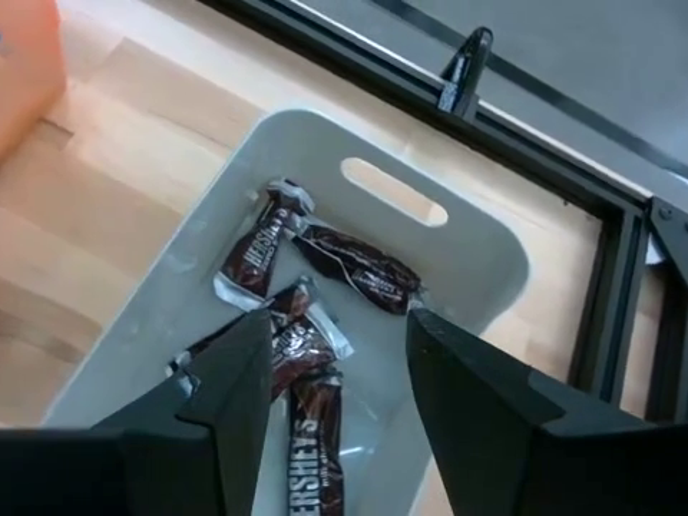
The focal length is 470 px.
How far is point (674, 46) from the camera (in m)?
1.716
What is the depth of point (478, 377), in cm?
7.4
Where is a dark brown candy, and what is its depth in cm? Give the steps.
Pixel: (314, 466)
Edge pixels: (290, 442), (338, 442)
Size in pixels = 338 - 290 = 48 px
Physical size ≈ 2.4 cm
Distance = focal length * physical size / size in pixels = 470 * 2.4 / 48 = 23.5 cm
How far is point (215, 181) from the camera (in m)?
0.188
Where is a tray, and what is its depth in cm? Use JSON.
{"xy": [467, 257], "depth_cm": 22.7}
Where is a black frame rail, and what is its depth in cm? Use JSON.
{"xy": [439, 99], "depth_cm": 29.8}
